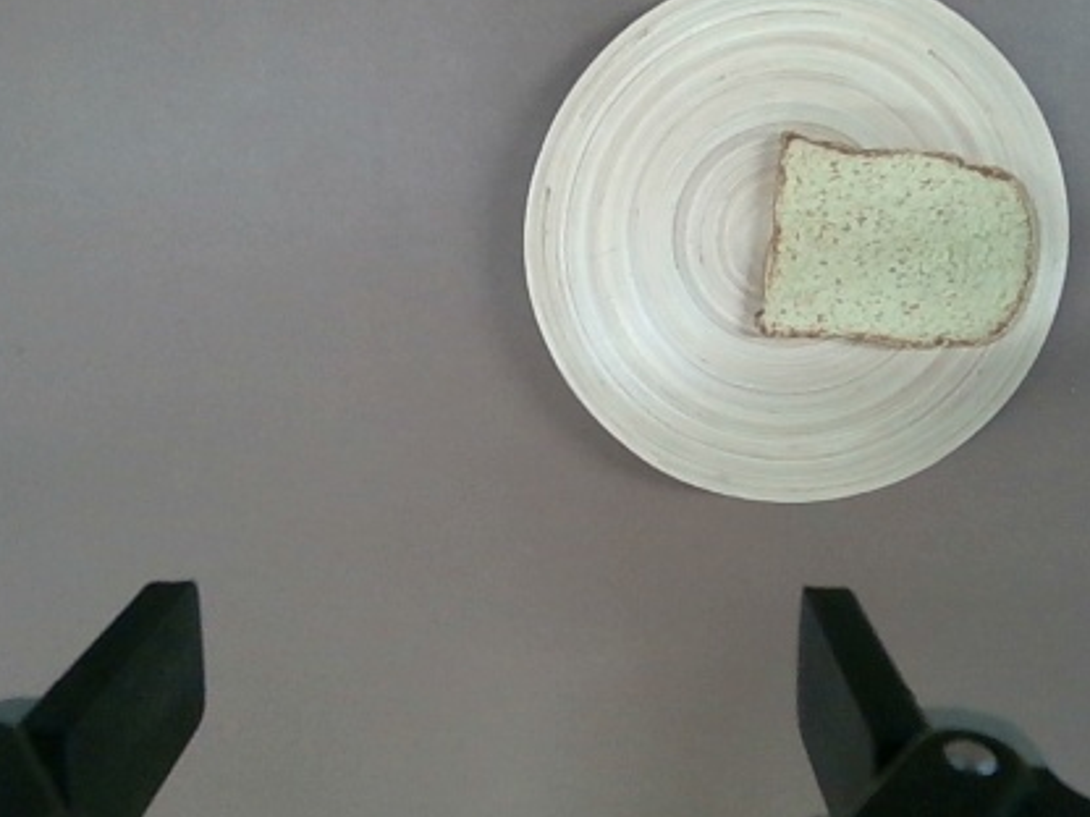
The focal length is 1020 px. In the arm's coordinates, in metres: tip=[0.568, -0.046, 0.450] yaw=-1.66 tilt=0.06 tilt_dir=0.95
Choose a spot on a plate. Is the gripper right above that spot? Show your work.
Plate: at (656, 161)
Spot straight below the gripper: (586, 327)
Offset right in the picture ~ 0.042 m
Offset up in the picture ~ 0.095 m
Picture right, in the arm's axes = (cos(yaw), sin(yaw)) = (cos(-1.66), sin(-1.66)) = (-0.089, -0.996)
Picture up, in the arm's axes = (-sin(yaw), cos(yaw)) = (0.996, -0.089)
Move = offset right * picture right + offset up * picture up = 0.042 * (-0.089, -0.996) + 0.095 * (0.996, -0.089) = (0.091, -0.050) m
Goal = tip + move = (0.568, -0.046) + (0.091, -0.050) = (0.659, -0.096) m
Distance to move = sqrt(0.091**2 + (-0.050)**2) = 0.104 m
Lined up (within 0.02 m)? 0.104 >= 0.02, so no
